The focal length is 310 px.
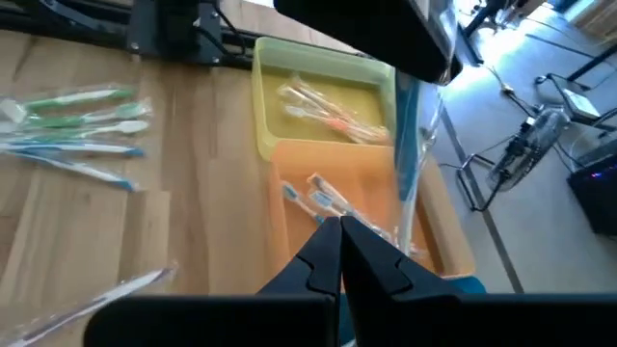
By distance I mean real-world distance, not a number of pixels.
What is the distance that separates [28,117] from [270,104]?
28.6 cm

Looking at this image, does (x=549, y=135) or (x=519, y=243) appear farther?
(x=519, y=243)

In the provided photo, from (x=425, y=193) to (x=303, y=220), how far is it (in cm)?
20.7

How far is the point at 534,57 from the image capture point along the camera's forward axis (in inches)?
130.96

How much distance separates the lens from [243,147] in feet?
1.421

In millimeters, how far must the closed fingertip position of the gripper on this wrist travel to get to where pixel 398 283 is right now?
49

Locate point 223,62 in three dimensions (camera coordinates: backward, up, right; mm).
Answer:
(-482, 173, -141)

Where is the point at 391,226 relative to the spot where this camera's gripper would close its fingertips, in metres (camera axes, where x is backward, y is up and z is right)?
(-0.351, -0.058, 0.104)

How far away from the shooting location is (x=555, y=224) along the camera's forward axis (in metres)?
2.040

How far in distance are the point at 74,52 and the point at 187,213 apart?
26.7cm

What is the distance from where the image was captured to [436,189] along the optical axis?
0.478 meters

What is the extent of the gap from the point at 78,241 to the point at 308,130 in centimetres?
31.6

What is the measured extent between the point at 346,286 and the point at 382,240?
1.9cm

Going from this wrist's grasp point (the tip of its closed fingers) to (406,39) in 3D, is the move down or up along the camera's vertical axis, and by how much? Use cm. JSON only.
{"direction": "up", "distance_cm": 6.9}

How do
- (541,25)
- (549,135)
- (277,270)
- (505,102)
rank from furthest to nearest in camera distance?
(541,25) > (505,102) > (549,135) > (277,270)

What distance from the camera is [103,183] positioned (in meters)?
0.341

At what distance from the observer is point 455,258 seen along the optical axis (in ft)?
1.406

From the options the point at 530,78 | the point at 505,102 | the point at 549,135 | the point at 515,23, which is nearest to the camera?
the point at 549,135

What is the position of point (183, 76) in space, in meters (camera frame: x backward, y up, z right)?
(-0.451, 0.141, -0.190)

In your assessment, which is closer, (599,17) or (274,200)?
(274,200)

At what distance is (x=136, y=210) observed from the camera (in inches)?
13.43

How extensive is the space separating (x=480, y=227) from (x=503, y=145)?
85.1 cm

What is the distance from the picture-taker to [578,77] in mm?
3172

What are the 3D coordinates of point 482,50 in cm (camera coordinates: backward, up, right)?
(-291.7, 115.8, 158.1)

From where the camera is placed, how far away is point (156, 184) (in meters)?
0.364

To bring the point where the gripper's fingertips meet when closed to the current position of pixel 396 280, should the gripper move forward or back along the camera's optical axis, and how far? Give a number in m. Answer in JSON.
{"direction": "back", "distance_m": 0.047}

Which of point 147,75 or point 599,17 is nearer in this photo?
point 147,75
